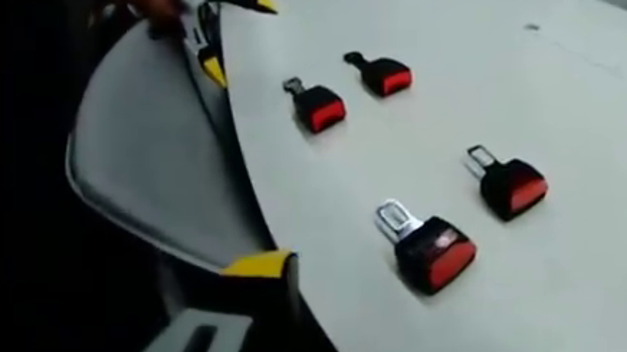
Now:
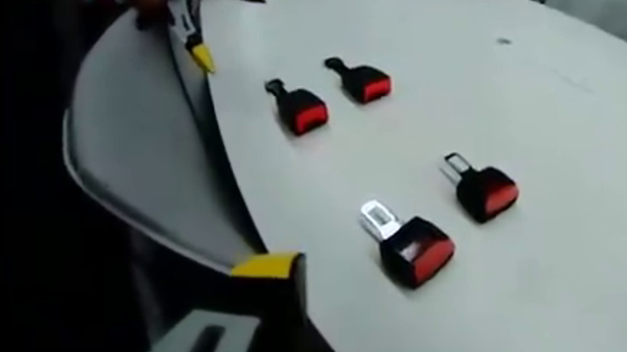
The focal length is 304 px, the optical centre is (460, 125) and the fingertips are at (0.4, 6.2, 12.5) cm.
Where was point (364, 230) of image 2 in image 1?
[380, 232]
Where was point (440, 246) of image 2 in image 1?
[460, 248]
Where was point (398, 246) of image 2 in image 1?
[413, 248]
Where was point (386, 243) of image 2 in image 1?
[401, 245]
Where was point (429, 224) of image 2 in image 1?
[447, 224]
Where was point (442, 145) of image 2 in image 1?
[465, 138]
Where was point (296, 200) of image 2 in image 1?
[312, 201]
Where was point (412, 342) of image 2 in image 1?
out of view
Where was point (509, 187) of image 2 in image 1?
[537, 181]
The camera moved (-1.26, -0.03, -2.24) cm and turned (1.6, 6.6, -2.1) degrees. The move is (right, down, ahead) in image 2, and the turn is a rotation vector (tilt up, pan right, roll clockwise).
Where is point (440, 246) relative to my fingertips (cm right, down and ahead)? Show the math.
In image 1: (460, 248)
Lens distortion: small
With the camera's turn undone = (460, 248) rotated by (-1.6, -6.6, 2.1) degrees = (420, 258)
Shift in x = 420 - 440 = -20 px
Pixels from centre = 420 - 460 = -40 px
Depth = (focal length * move right - pixels from centre * move ahead) / shift = (304 * (-1.26) - (-40) * (-2.24)) / (-20) = (-383.04 - 89.6) / (-20) = -472.64 / (-20) = 23.6 cm
Right of the camera: about -1.6 cm
Down from the camera: about 9.9 cm
From the fingertips = (right, down, depth) - fingertips = (-1.6, 9.9, 23.6) - (0.4, 6.2, 12.5) = (-2.0, 3.7, 11.1) cm
Between the fingers? no
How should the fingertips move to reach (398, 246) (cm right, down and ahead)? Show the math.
In image 1: (413, 248)
Lens distortion: small
With the camera's turn undone = (413, 248) rotated by (-1.6, -6.6, 2.1) degrees = (371, 259)
Shift in x = 371 - 398 = -27 px
Pixels from centre = 371 - 460 = -89 px
Depth = (focal length * move right - pixels from centre * move ahead) / shift = (304 * (-1.26) - (-89) * (-2.24)) / (-27) = (-383.04 - 199.36) / (-27) = -582.4 / (-27) = 21.6 cm
Right of the camera: about -4.7 cm
Down from the camera: about 9.2 cm
From the fingertips = (right, down, depth) - fingertips = (-4.7, 9.2, 21.6) - (0.4, 6.2, 12.5) = (-5.1, 3.0, 9.1) cm
Between the fingers? no
